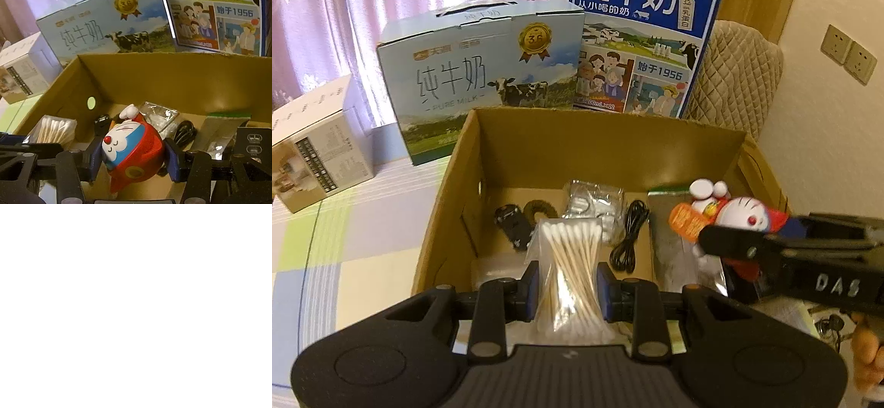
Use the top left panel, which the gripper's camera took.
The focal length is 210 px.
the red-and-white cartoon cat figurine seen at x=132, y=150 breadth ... 3.7 centimeters.
